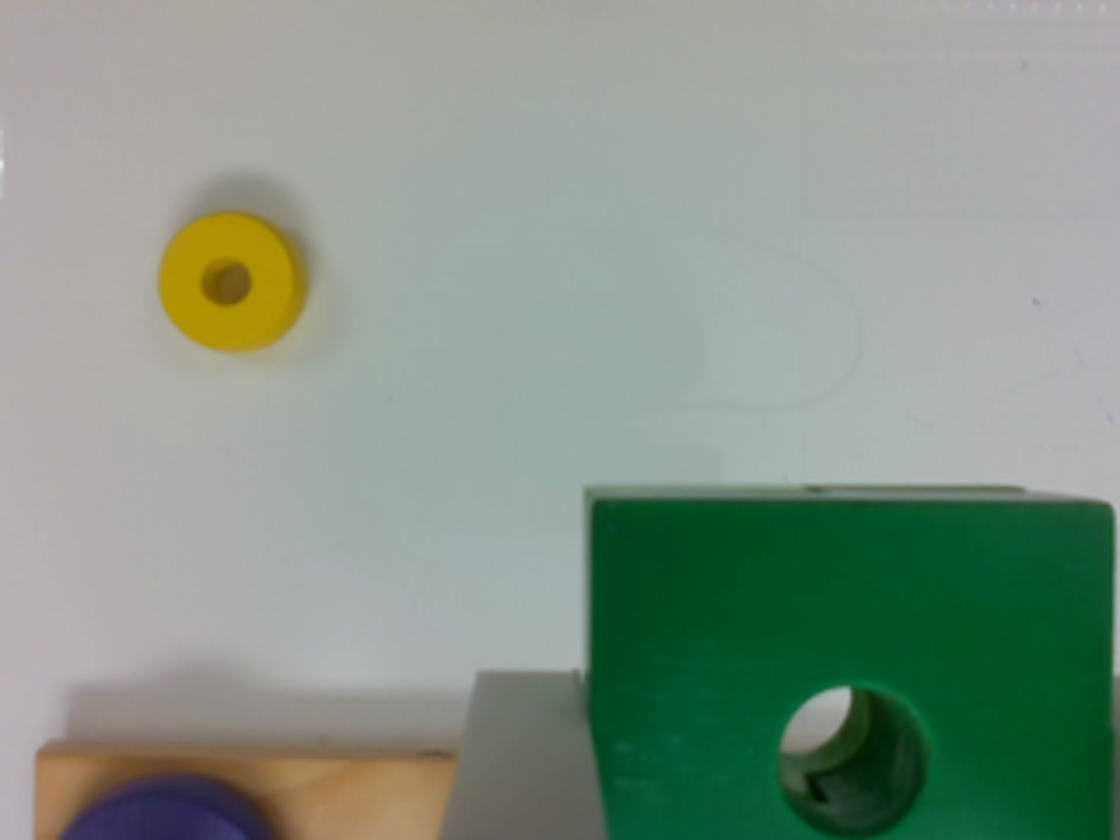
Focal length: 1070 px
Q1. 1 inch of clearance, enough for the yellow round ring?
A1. no

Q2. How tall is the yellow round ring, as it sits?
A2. 0.6 inches

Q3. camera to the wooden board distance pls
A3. 14.1 inches

